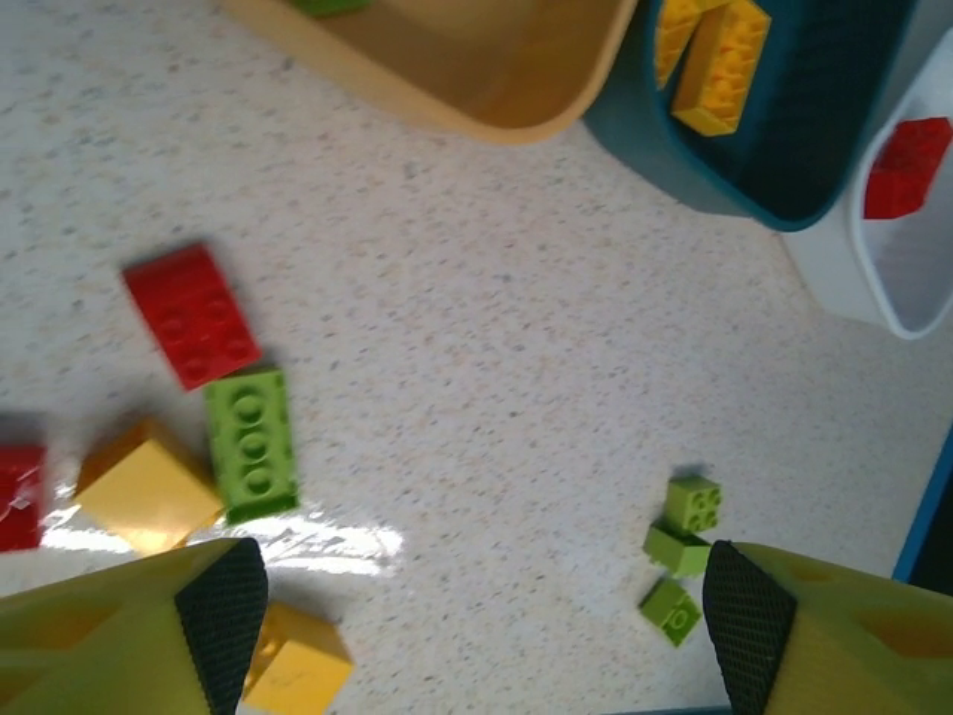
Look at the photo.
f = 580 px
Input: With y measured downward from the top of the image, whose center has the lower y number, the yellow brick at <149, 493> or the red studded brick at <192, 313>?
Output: the red studded brick
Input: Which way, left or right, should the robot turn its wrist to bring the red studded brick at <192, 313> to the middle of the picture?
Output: left
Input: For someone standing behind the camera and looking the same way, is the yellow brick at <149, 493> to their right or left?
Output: left
